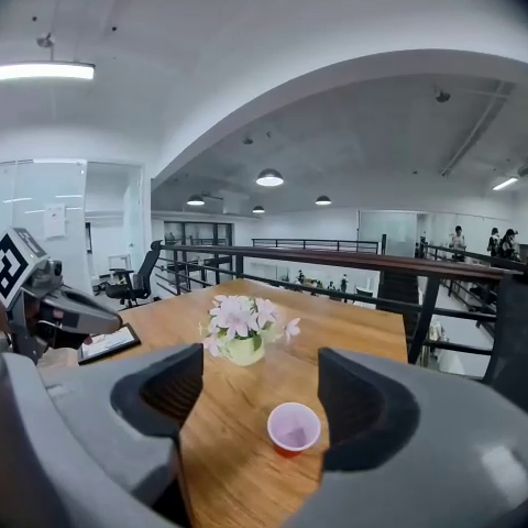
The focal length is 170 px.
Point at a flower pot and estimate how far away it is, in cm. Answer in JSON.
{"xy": [244, 352], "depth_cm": 38.2}
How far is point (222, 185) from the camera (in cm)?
538.7
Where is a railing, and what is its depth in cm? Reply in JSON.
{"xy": [364, 246], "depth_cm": 510.8}
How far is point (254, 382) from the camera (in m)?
0.339
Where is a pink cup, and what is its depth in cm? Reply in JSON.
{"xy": [286, 419], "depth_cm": 20.6}
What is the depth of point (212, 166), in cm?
423.3
